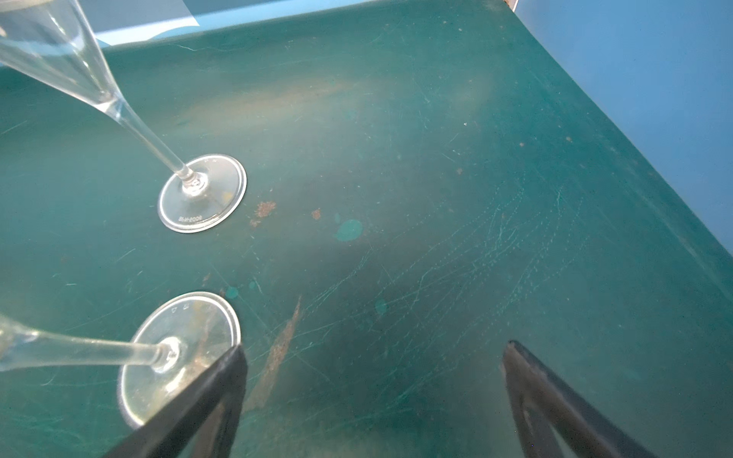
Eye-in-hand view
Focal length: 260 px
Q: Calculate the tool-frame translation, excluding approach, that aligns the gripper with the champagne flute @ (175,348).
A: 0.112 meters to the left, then 0.049 meters down.
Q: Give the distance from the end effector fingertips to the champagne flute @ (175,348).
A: About 0.129 meters.
